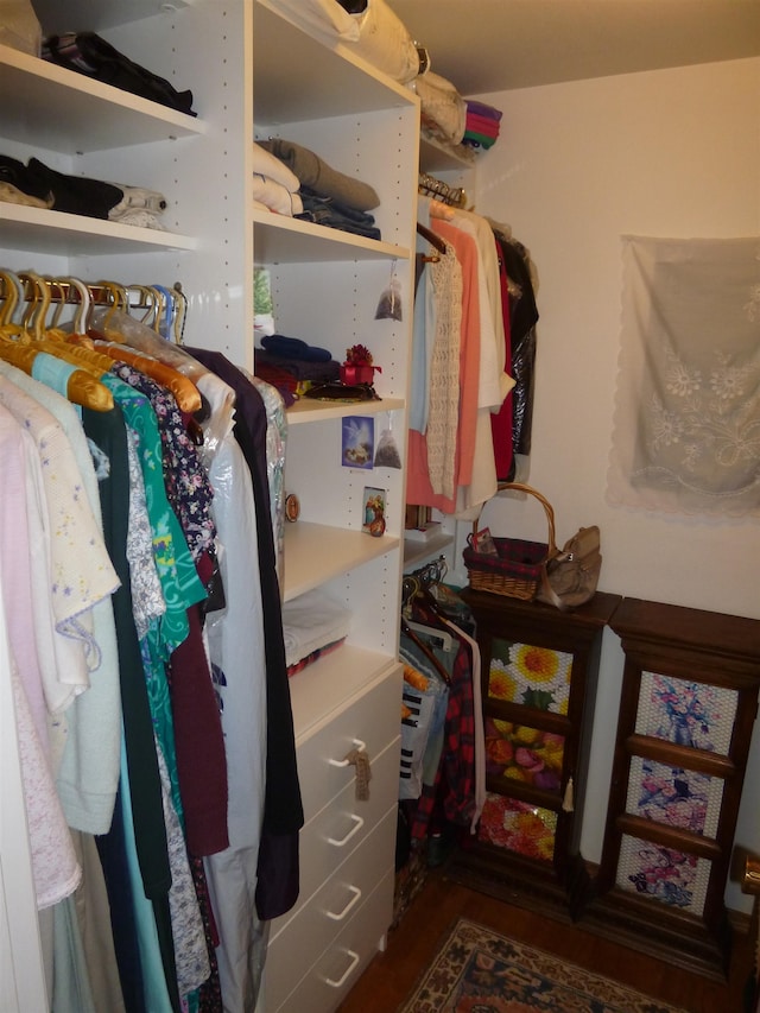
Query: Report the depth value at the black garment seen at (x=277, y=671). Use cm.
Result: around 172 cm
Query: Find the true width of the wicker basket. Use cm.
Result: around 25 cm
